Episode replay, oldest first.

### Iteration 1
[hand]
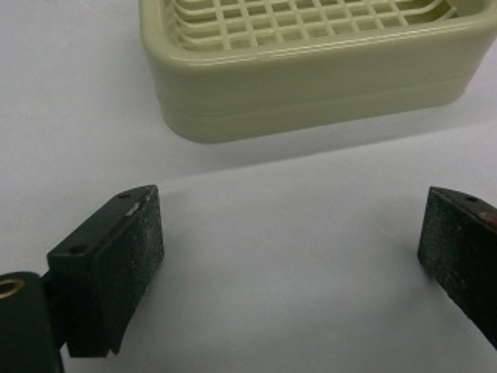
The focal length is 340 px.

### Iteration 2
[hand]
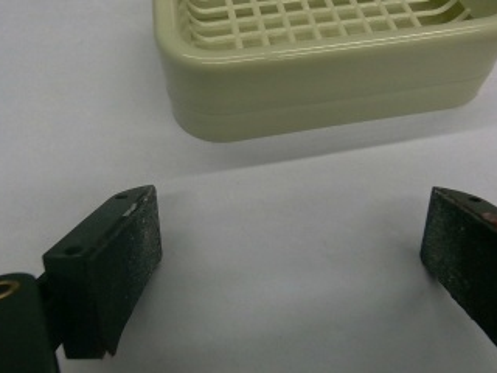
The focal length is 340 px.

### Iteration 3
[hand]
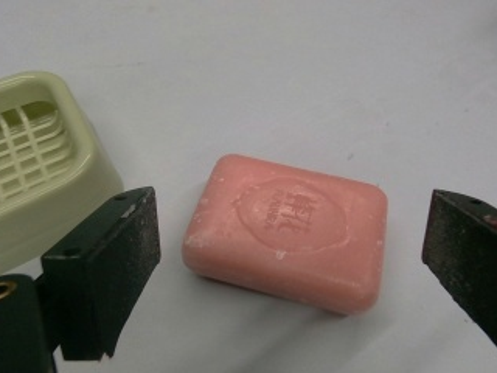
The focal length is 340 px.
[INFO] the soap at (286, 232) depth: 12.7 centimeters
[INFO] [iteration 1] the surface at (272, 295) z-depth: 9.5 centimeters
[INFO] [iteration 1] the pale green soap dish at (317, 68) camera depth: 10.2 centimeters
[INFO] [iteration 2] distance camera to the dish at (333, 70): 10.2 centimeters
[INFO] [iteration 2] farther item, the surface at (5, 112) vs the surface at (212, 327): The surface at (5, 112)
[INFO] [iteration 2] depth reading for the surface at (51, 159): 11.9 centimeters
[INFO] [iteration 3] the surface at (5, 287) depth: 6.2 centimeters
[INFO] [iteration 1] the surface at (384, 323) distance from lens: 9.0 centimeters
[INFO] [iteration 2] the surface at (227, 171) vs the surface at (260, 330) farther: The surface at (227, 171)
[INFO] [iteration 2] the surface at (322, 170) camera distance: 11.4 centimeters
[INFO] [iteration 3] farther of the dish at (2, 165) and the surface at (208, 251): The dish at (2, 165)
